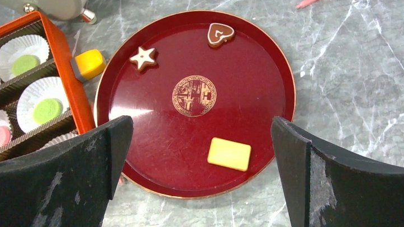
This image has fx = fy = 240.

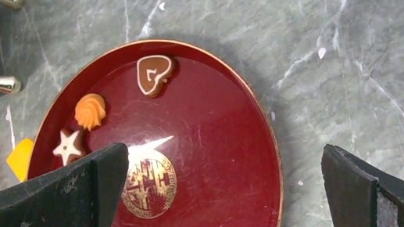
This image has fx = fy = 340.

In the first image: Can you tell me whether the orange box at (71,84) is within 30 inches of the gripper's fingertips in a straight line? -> Yes
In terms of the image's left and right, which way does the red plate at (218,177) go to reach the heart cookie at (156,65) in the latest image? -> left
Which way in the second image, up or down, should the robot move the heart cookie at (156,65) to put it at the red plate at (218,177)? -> down
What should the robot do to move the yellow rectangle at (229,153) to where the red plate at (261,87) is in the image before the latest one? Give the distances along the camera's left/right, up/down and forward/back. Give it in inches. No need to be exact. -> right 2; up 4; forward 2
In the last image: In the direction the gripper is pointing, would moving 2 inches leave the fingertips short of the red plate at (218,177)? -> Yes
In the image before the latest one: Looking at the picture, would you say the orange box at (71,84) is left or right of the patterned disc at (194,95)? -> left
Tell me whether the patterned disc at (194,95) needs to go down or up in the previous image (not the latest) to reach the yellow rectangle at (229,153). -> down
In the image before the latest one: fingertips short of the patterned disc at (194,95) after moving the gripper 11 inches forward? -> No
